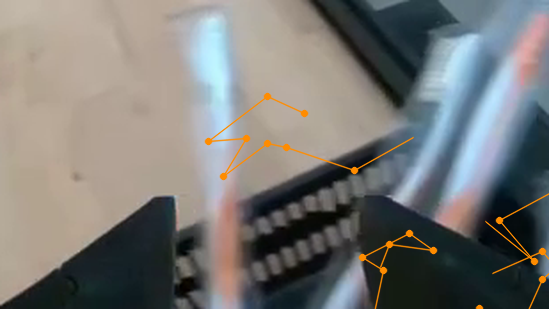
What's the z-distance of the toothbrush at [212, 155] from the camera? around 21.2cm
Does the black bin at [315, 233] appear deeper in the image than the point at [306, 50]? no
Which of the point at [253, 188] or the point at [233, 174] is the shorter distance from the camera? the point at [233, 174]
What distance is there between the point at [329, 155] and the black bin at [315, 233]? around 6.3cm
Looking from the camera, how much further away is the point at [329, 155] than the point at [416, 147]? around 7.1cm
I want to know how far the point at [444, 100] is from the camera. around 22.7cm
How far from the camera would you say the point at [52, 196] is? around 29.2cm
